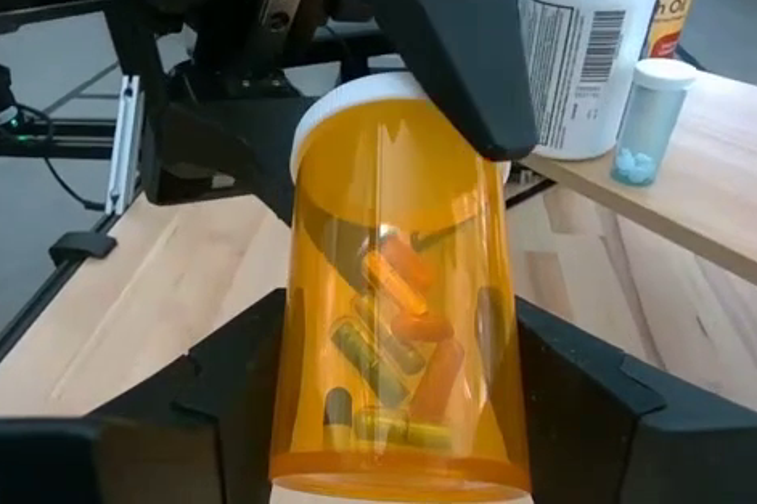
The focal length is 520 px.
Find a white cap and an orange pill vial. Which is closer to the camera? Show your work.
White cap: pixel (661, 73), depth ≈ 24.7 cm
Orange pill vial: pixel (401, 430), depth ≈ 7.1 cm
Depths: 7.1 < 24.7
Answer: orange pill vial
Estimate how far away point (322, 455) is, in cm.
7.2
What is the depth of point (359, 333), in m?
0.08
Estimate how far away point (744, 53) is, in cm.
294.1
